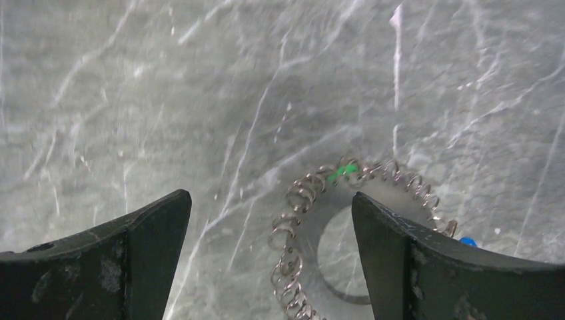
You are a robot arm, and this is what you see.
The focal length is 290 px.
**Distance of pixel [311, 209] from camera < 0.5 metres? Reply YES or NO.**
YES

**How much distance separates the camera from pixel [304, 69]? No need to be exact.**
Roughly 0.25 metres

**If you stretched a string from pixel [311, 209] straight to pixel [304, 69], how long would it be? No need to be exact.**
Roughly 0.12 metres

